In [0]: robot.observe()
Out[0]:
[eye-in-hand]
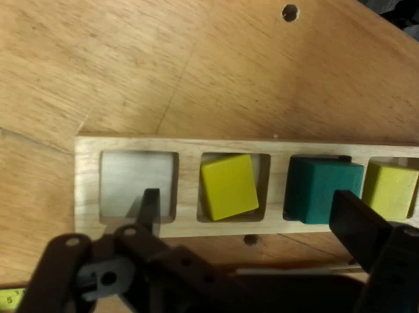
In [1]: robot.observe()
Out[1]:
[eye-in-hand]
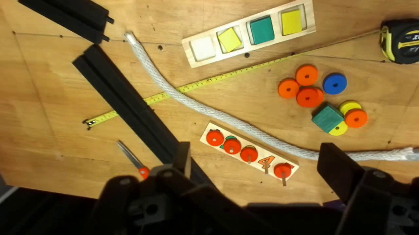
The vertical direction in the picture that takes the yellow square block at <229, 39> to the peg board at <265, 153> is down.
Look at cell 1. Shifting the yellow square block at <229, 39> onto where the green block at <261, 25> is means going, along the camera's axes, 4.7 centimeters right, 1.2 centimeters up and 3.0 centimeters back.
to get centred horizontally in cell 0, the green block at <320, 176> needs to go left.
